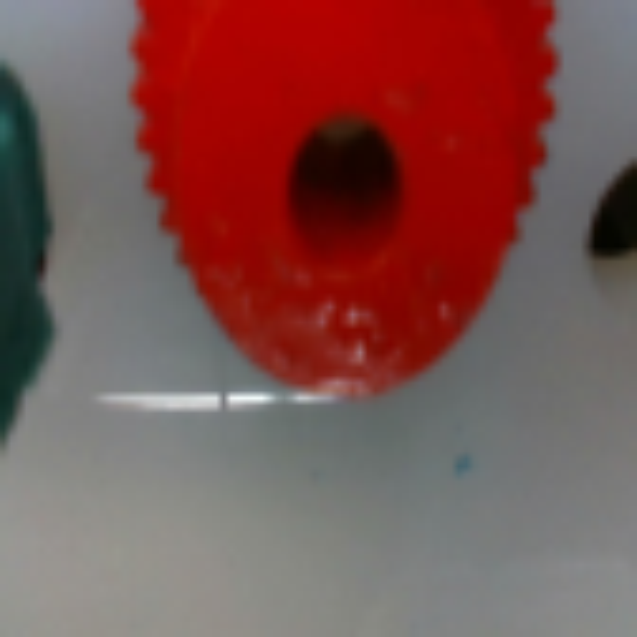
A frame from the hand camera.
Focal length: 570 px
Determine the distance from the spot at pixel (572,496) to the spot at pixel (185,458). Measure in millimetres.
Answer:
230 mm
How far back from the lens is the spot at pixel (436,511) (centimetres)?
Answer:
32.3 cm
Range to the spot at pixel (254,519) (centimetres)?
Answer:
32.8 cm
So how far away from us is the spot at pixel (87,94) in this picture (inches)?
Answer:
10.2 in
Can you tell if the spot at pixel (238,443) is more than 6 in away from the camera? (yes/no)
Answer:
yes
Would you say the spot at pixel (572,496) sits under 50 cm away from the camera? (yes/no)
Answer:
yes
